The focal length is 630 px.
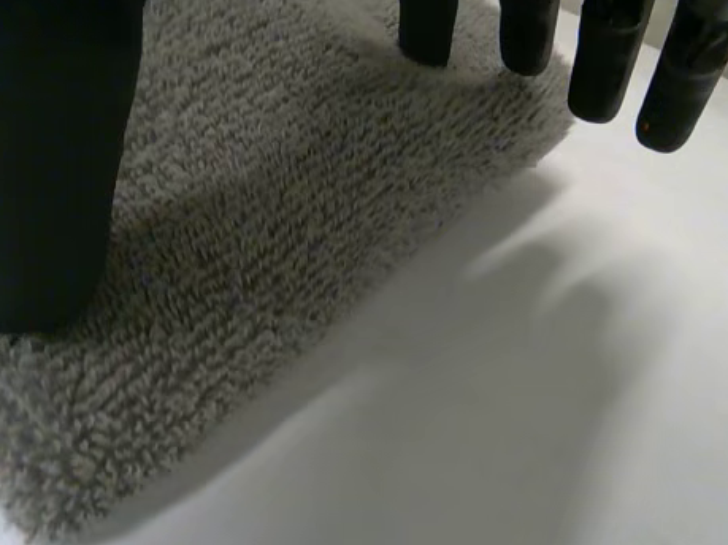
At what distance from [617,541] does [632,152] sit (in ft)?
0.900

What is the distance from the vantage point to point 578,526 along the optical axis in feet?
0.793

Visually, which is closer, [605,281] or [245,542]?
[245,542]

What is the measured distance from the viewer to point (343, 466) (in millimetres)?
251

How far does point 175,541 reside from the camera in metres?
0.227

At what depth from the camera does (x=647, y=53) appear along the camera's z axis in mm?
575

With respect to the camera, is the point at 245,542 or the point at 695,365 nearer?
the point at 245,542

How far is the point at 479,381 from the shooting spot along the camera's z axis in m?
0.284

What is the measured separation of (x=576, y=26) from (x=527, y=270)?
390mm

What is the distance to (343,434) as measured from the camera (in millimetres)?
260

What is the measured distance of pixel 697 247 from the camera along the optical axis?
14.09 inches

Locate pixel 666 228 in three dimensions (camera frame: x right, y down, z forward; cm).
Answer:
(18.3, -2.6, 36.6)

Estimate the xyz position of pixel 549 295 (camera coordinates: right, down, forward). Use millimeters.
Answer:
(98, 12, 323)

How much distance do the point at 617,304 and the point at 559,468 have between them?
0.105 metres

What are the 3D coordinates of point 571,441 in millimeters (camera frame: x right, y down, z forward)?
(91, 74, 267)

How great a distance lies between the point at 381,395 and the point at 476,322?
0.065 metres

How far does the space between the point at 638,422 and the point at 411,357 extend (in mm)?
108

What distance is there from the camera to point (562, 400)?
28.1cm

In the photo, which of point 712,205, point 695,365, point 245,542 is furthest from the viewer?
point 712,205

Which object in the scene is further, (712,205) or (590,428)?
(712,205)

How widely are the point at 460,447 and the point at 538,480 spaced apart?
35 mm

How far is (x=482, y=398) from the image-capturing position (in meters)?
0.278

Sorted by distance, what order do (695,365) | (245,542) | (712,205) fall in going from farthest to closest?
(712,205)
(695,365)
(245,542)
